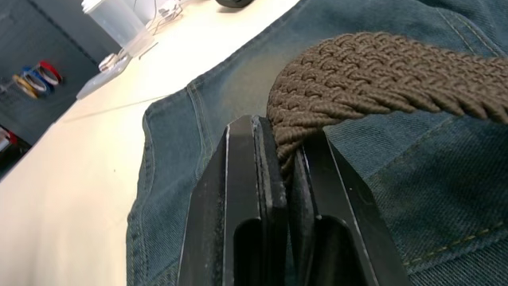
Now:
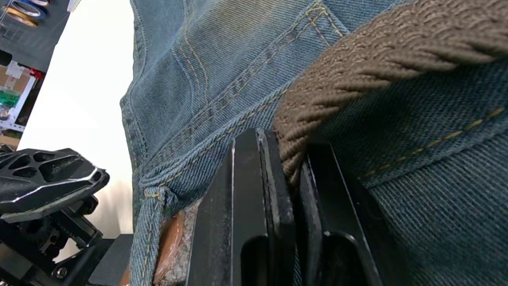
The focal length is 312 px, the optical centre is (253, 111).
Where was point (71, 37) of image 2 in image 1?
[72, 121]
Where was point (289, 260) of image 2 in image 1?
on the gripper
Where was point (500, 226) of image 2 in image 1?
on the gripper
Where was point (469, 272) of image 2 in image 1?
out of view
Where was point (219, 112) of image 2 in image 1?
hidden
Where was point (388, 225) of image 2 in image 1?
on the gripper
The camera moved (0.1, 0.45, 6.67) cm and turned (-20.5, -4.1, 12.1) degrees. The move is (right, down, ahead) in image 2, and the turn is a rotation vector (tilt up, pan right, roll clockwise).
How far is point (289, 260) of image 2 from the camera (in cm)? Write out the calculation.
Match in image 1: it moves with the camera, so can't triangulate
Depth ≈ 6.2 cm
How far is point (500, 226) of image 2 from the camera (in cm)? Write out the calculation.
Match in image 1: it moves with the camera, so can't triangulate
Depth ≈ 6.8 cm
